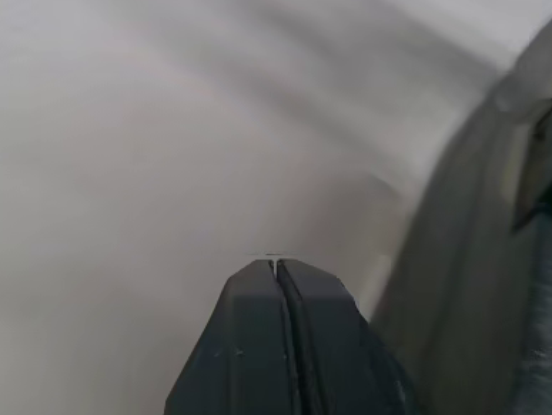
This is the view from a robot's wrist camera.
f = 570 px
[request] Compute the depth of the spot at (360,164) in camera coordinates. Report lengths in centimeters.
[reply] 25.1 centimeters
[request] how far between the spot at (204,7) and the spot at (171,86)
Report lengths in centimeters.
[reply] 7.3 centimeters
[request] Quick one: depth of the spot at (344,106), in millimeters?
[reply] 277 millimeters
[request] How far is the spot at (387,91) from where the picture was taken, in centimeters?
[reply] 29.8 centimeters
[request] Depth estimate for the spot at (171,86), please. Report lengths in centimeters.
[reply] 24.9 centimeters
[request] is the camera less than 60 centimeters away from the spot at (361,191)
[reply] Yes
